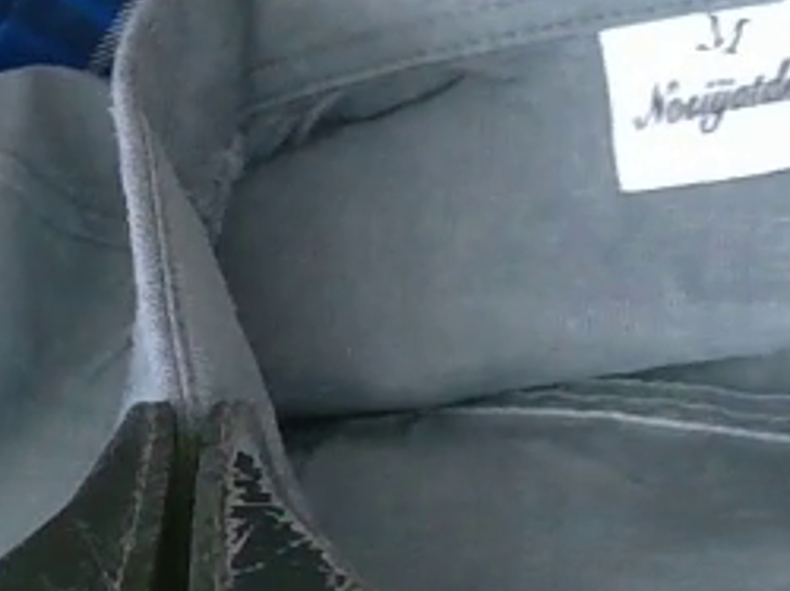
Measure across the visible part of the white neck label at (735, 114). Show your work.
Actual size: about 2.2 cm
Edges: (719, 9), (745, 174)
Size in pixels = sqrt((745 - 719)^2 + (174 - 9)^2) = 167 px
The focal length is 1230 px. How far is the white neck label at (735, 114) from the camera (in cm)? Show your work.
Depth = focal length * actual size / size in pixels = 1230 * 2.2 / 167 = 16.2 cm
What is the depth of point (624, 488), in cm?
16.5
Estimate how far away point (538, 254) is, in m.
0.173
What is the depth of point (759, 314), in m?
0.160
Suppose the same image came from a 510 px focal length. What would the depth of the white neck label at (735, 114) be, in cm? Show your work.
Depth = focal length * actual size / size in pixels = 510 * 2.2 / 167 = 6.7 cm
